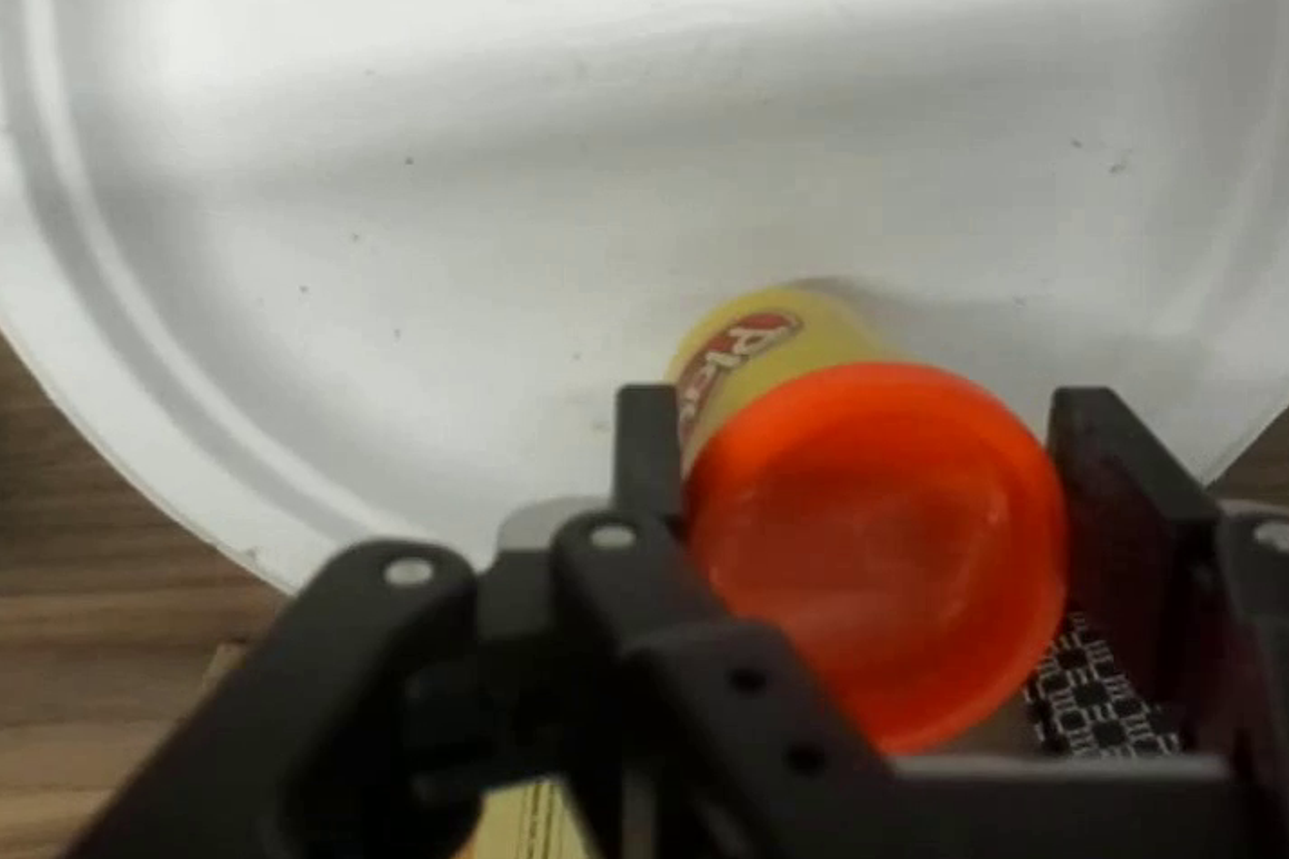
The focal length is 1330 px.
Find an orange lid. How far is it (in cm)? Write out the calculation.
Pixel: (875, 492)
Endpoints: (754, 400), (1036, 665)
Size in pixels = √((1036 - 754)² + (665 - 400)²) = 387 px
Actual size ≈ 4.7 cm
Distance = focal length × actual size / size in pixels = 1330 × 4.7 / 387 = 16.2 cm
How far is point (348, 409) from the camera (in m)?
0.226
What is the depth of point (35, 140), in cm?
19.4
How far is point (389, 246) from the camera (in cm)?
21.8
